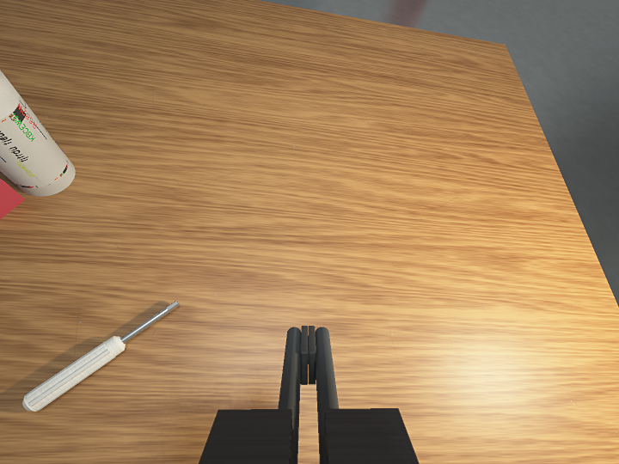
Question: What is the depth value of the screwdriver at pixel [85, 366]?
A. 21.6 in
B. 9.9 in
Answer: B.

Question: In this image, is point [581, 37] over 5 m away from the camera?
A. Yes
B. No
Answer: B.

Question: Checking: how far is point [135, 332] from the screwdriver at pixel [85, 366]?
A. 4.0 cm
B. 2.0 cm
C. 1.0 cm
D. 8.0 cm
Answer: A.

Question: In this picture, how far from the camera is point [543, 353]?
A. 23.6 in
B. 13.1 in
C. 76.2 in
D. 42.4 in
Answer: B.

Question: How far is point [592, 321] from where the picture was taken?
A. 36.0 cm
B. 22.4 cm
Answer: A.

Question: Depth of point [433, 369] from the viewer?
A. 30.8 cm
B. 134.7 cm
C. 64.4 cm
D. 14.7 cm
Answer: A.

